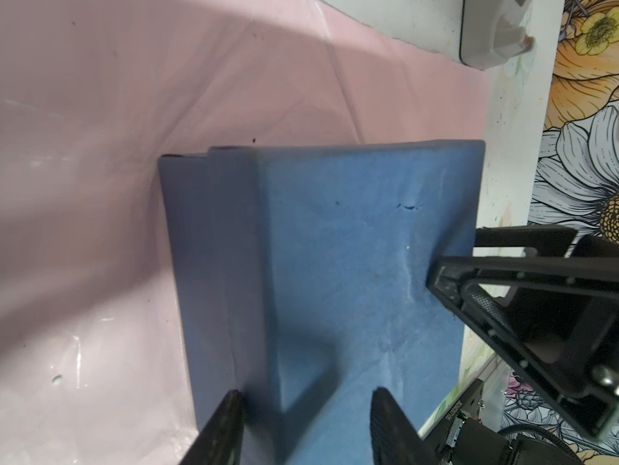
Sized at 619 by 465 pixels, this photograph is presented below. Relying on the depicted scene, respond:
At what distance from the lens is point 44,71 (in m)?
0.095

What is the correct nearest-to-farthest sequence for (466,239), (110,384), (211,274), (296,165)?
(296,165), (211,274), (110,384), (466,239)

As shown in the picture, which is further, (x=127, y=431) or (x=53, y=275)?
(x=127, y=431)

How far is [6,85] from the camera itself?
0.090 m

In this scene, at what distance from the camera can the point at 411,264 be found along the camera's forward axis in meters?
0.120

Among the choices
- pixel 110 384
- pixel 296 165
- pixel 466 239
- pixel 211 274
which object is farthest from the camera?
pixel 466 239

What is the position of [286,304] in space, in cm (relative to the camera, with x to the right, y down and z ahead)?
(-0.6, 1.8, 8.0)

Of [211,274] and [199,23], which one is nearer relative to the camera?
[211,274]

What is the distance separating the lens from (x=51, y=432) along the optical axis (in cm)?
11.2

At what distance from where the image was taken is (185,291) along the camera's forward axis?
122 millimetres

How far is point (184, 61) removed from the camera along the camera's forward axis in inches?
4.76

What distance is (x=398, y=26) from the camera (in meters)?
0.207

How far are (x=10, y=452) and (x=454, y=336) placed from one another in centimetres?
18.9

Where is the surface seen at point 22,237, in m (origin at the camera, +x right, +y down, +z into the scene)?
(-0.093, 0.002, 0.098)

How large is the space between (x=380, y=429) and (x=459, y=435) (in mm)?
401

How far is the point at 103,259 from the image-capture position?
11.4 cm

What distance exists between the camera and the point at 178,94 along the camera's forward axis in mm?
122

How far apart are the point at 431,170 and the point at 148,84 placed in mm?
112

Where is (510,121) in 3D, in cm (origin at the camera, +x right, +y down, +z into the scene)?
(25.7, -13.2, 38.7)

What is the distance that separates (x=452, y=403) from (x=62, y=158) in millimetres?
491

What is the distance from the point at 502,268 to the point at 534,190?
1.900 feet

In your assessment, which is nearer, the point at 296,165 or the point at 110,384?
the point at 296,165

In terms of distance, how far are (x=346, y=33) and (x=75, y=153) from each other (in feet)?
0.488
